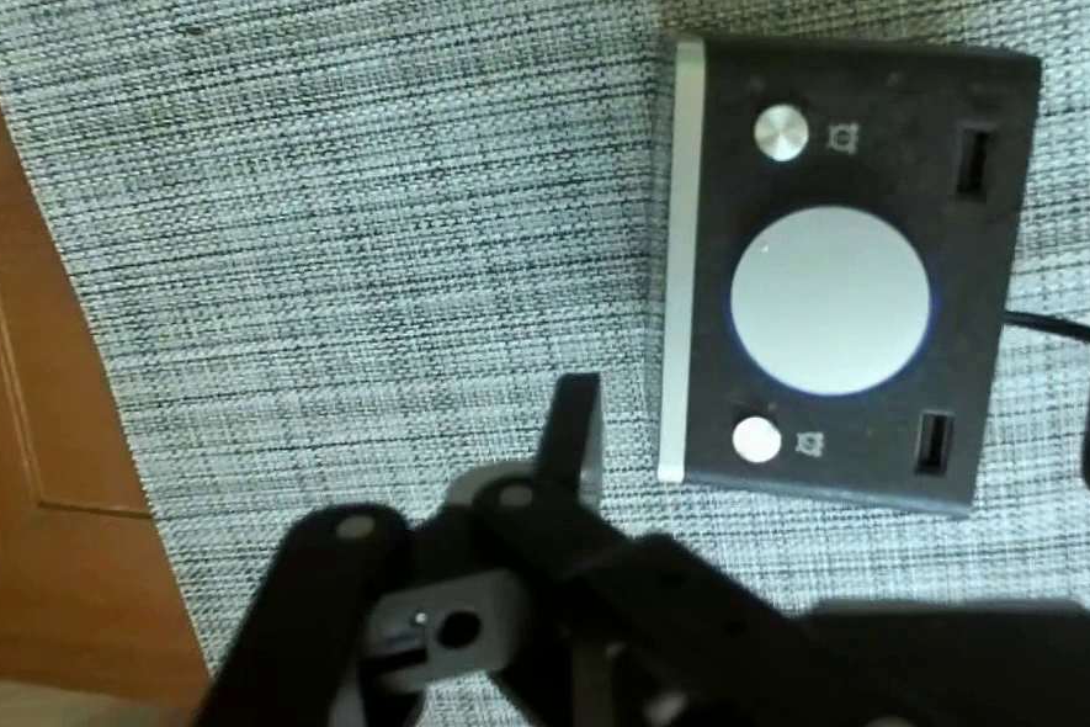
Operator: If this photo were placed immediately to the right of another photo, would the alarm clock be closer to the join than to this photo's outer edge?
a: yes b: no
Robot: b: no
Operator: If you kept only the pixel columns with index below width / 2, would the alarm clock still be visible?
a: yes b: no
Robot: b: no
